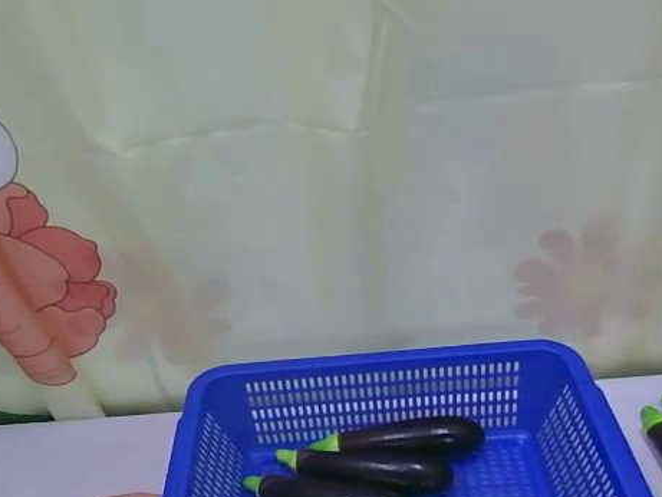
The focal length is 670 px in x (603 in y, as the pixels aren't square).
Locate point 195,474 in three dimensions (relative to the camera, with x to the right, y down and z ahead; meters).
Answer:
(-0.112, 0.204, 0.527)

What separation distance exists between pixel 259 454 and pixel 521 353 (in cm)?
26.7

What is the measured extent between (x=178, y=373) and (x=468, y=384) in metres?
0.315

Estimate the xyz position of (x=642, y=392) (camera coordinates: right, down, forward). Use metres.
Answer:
(0.317, 0.162, 0.675)

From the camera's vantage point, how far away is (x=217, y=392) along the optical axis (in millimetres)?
595

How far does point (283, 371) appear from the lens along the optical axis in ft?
2.021

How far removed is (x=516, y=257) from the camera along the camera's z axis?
64.2cm

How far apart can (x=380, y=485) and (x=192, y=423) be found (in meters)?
0.179

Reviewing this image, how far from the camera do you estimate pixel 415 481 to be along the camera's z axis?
0.575m

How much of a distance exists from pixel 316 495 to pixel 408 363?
0.518 ft

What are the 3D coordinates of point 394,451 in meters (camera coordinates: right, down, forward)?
(0.060, 0.208, 0.603)

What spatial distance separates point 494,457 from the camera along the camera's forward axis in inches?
23.92

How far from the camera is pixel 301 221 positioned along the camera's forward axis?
61.3cm

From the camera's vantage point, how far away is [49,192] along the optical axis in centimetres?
59.9

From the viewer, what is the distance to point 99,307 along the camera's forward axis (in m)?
0.671

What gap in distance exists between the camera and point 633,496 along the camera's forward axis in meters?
0.449
